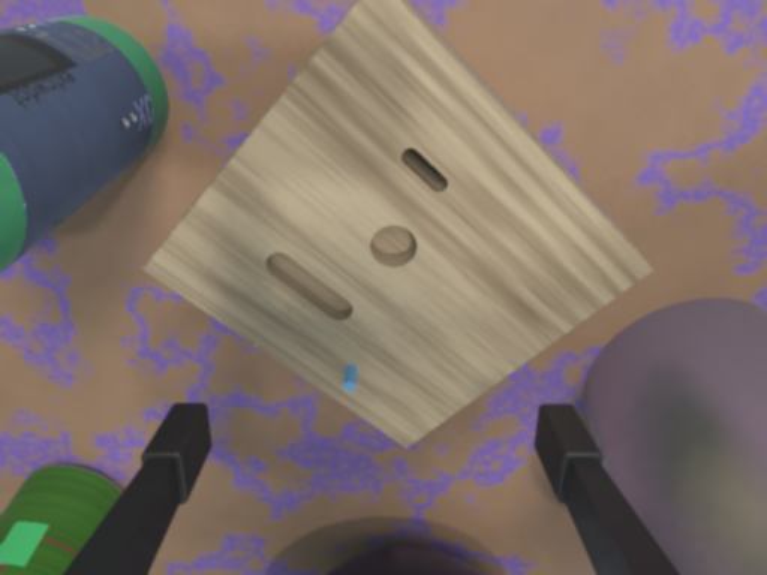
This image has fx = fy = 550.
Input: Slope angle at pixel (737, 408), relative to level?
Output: ~88 deg
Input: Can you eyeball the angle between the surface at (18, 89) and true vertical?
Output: ~0 deg
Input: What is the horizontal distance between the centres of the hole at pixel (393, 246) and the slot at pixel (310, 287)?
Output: ~1in
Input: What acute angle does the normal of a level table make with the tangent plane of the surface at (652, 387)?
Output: ~3 deg
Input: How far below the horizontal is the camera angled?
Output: ~58 deg
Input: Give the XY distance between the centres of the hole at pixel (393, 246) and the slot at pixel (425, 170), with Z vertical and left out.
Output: ~1in
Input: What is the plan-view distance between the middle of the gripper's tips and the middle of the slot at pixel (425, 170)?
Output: ~2in
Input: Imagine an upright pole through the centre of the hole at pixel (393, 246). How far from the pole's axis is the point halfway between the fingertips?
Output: ~1in
